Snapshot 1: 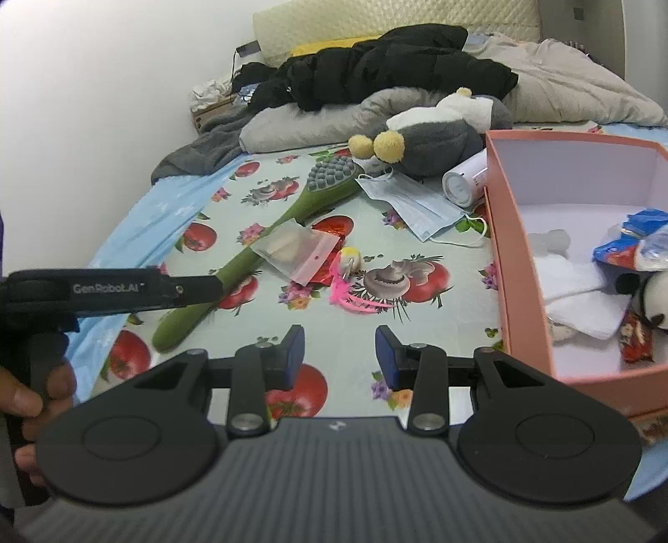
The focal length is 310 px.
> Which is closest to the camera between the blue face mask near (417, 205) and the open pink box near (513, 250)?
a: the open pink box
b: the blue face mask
a
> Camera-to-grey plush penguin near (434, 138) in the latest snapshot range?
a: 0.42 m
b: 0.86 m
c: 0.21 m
a
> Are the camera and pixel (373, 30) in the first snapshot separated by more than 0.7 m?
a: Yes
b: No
a
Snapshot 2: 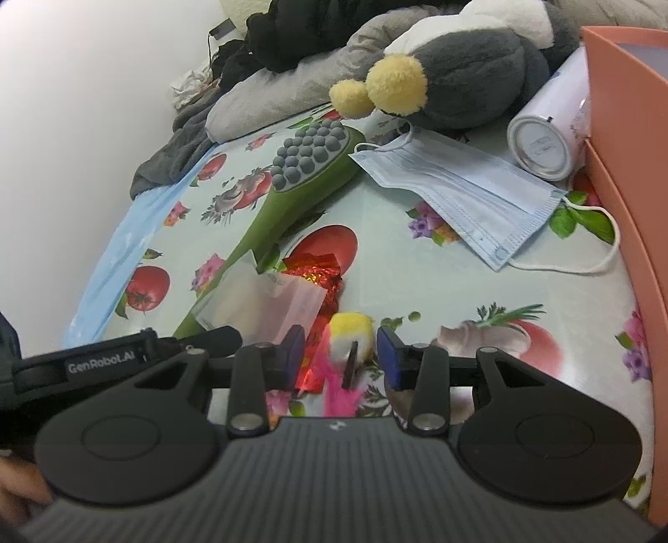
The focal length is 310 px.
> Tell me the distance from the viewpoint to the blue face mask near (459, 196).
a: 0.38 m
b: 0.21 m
b
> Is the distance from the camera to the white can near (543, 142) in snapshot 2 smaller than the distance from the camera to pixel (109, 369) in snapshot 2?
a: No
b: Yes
a
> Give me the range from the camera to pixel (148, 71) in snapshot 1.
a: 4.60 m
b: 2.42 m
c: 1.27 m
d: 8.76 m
c
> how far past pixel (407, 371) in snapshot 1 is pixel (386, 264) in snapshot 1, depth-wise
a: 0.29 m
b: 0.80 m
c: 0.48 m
a
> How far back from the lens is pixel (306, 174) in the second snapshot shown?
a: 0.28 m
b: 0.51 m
a
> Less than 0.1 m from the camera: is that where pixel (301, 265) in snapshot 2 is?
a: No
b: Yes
a
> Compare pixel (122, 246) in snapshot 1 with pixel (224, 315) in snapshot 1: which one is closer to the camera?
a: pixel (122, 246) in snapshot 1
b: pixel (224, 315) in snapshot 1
b
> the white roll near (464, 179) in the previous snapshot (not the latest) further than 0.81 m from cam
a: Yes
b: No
b
